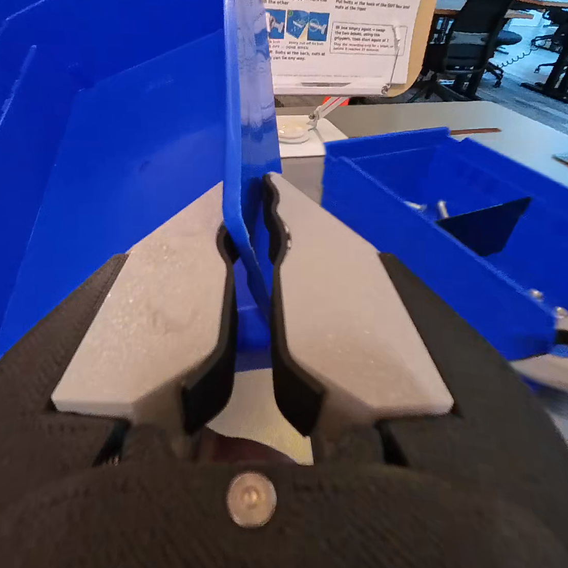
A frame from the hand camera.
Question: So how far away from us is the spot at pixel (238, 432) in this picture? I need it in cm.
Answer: Estimated at 31.5cm.

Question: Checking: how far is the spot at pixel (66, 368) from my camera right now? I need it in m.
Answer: Its depth is about 0.070m.

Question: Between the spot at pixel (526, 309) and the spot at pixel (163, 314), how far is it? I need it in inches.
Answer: Looks like 12.4in.

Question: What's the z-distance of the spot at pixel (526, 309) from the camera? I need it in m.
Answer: About 0.323m from the camera.

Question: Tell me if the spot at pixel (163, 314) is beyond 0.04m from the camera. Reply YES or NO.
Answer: YES

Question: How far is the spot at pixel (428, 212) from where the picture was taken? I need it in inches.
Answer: Roughly 22.9in.

